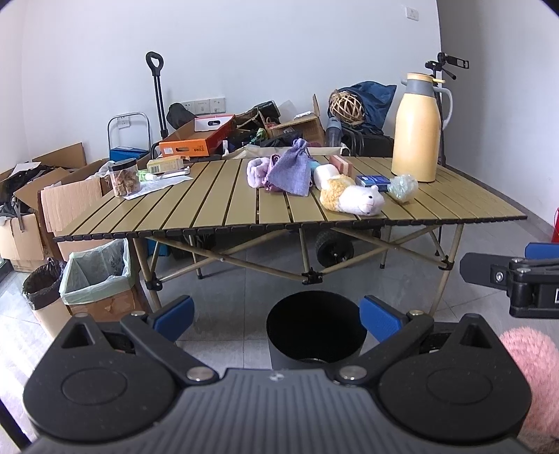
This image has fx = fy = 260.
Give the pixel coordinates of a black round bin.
[315, 328]

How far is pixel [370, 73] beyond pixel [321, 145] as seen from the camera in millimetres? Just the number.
206

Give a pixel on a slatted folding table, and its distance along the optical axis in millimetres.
[217, 206], 530 millimeters

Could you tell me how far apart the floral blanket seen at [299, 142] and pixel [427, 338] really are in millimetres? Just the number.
Floral blanket not visible.

